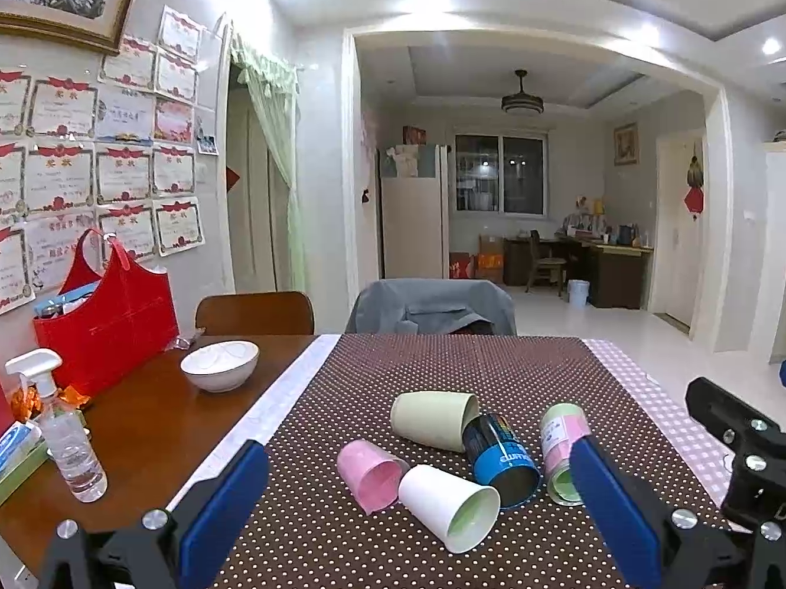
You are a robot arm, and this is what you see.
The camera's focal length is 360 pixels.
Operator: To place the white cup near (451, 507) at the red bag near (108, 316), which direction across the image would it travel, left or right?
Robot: left
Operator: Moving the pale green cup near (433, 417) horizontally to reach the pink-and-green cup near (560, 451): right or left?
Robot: right
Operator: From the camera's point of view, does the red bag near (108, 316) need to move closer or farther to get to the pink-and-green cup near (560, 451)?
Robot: closer
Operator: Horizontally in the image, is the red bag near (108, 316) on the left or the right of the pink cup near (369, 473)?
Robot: left
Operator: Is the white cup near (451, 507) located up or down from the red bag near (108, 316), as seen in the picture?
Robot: down
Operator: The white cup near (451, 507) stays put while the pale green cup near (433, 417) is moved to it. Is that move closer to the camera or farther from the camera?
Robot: closer
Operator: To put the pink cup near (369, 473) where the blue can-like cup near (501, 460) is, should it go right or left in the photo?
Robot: right
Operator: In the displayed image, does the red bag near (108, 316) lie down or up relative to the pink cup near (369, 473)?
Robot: up
